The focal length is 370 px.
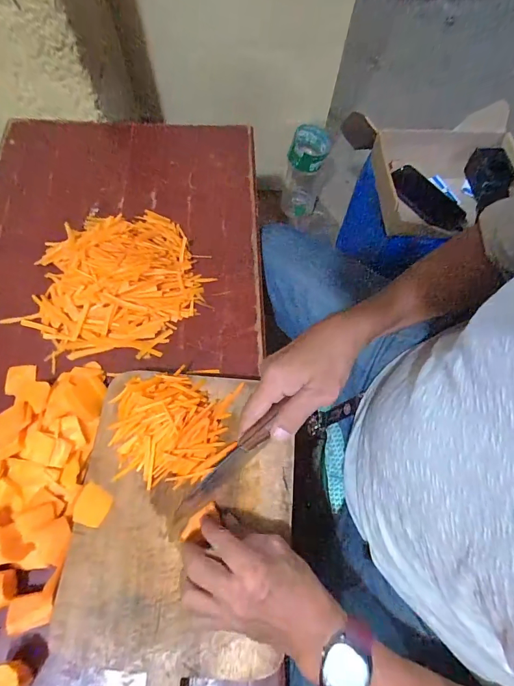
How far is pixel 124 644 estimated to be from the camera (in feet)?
1.215

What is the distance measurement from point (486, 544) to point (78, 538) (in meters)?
0.381

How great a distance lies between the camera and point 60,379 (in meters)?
0.482

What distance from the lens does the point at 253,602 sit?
332 mm

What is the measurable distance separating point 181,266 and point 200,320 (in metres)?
0.087

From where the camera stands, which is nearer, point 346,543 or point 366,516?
point 366,516

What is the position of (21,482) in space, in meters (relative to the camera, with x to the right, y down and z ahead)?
(-0.266, 0.157, 0.425)

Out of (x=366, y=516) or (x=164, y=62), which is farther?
(x=164, y=62)

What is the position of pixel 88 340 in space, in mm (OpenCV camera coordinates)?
(-230, -5, 506)

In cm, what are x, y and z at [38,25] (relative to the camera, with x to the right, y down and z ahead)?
(-32.2, -46.7, 53.0)

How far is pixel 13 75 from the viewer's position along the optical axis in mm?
608

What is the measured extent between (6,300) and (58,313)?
0.380ft

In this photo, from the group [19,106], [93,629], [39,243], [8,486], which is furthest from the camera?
[19,106]

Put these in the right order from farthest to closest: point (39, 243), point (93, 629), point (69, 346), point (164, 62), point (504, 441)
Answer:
1. point (164, 62)
2. point (39, 243)
3. point (69, 346)
4. point (93, 629)
5. point (504, 441)

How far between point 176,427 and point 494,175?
30.87 inches

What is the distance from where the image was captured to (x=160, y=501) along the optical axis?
0.417 m

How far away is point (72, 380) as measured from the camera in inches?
18.90

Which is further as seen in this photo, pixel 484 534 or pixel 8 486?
pixel 8 486

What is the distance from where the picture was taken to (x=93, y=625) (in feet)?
1.228

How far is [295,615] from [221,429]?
0.627 ft

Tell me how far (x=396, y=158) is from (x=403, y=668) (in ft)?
2.725

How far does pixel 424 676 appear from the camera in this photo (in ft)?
1.081

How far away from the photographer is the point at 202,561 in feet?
1.166
